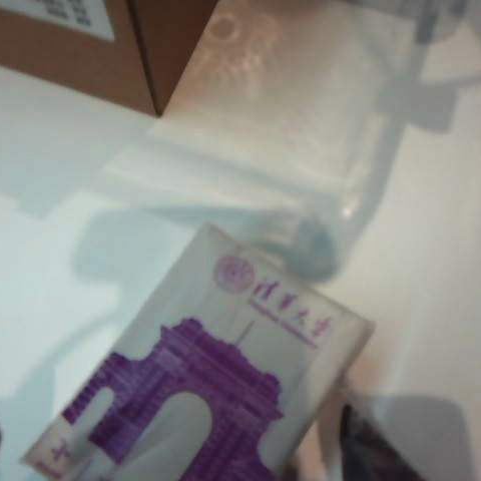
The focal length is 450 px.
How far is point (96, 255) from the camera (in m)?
0.149
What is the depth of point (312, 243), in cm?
14.9
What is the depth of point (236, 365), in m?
0.104
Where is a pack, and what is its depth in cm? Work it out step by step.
Pixel: (202, 392)
Opposite edges: (116, 341), (291, 455)
Size in the image = √((291 - 116)² + (455 - 341)²) = 209 px
True size ≈ 4.7 cm
Distance = focal length · true size / size in the image = 450 · 4.7 / 209 = 10.1 cm
